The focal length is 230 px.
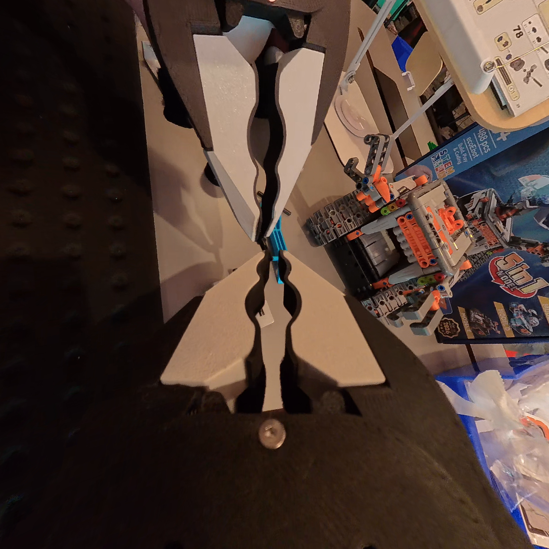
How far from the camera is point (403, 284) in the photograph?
0.259 meters

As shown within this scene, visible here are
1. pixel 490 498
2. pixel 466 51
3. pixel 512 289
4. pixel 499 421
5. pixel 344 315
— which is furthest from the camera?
pixel 512 289

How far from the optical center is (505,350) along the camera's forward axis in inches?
19.90

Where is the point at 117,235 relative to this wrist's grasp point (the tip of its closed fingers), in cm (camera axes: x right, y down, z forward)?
(-11.1, -1.2, 1.0)

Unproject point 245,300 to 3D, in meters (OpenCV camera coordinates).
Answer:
(-0.012, 0.011, 0.092)

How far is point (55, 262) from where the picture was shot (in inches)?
5.57

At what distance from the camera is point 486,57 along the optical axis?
0.824ft

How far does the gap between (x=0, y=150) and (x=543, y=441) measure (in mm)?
490

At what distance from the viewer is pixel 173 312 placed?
188 millimetres

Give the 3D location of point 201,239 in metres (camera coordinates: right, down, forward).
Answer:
(-0.068, -0.033, 0.217)

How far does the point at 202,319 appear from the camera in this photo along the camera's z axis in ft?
0.273

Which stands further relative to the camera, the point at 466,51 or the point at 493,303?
the point at 493,303

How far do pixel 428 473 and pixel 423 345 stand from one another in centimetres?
37.7

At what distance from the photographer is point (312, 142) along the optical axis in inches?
5.33

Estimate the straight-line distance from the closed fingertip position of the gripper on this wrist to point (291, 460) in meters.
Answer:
0.119

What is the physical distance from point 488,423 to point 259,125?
37.1cm

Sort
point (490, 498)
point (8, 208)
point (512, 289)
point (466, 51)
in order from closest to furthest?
point (490, 498), point (8, 208), point (466, 51), point (512, 289)

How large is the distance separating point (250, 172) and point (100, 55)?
0.192m

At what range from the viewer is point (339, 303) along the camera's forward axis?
91mm

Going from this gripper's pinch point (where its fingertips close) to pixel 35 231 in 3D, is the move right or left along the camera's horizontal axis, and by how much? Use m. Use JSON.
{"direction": "left", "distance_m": 0.146}

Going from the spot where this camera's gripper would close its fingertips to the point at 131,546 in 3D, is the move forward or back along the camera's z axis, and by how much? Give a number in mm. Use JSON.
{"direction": "back", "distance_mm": 116}

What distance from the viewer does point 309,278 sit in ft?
0.347

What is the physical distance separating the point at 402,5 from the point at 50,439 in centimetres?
461.9

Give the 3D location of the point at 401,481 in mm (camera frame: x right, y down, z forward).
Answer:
(24, 39, 43)

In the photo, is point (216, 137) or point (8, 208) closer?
point (216, 137)

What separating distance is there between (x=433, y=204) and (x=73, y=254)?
303mm

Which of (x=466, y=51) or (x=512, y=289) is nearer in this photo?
(x=466, y=51)
